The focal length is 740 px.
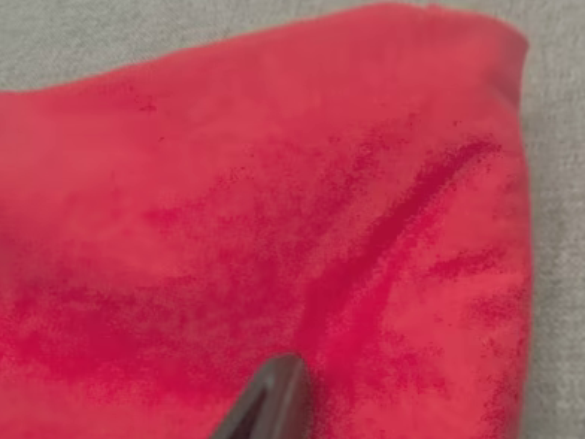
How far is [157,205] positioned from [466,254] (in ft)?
0.162

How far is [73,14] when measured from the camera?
24.2cm

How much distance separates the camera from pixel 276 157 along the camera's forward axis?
0.115 meters

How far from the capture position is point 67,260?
12.4cm

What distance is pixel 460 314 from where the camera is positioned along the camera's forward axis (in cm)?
9.7

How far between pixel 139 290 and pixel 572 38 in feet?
0.286

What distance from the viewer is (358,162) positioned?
0.111 meters

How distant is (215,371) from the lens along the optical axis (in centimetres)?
11.6

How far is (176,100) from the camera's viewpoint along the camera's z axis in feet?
0.435

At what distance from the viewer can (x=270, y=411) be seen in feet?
0.303

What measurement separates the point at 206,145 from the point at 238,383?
0.123 ft

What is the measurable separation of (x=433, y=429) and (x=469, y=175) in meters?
0.038

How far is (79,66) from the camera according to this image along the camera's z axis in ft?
0.700

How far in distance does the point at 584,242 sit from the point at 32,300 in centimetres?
8.9

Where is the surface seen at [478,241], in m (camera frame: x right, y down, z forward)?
(0.025, 0.003, 0.100)

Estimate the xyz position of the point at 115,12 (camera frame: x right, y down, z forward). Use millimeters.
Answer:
(-48, -57, 229)

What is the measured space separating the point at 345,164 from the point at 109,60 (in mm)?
114

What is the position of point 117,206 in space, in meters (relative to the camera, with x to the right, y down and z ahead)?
(-0.027, -0.002, 0.125)
